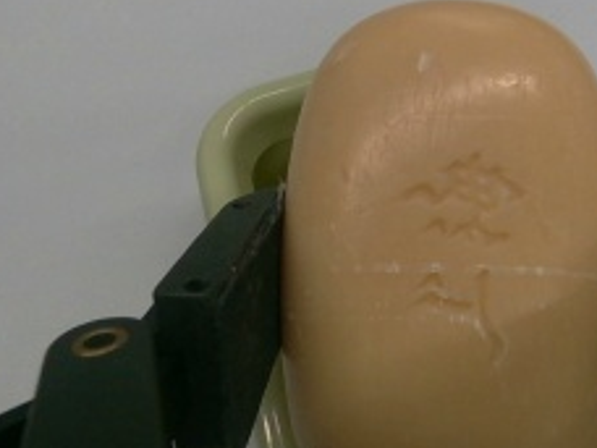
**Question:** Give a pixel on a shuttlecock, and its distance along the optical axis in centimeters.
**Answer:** no shuttlecock visible

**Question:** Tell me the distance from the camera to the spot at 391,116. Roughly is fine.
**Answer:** roughly 8 centimeters

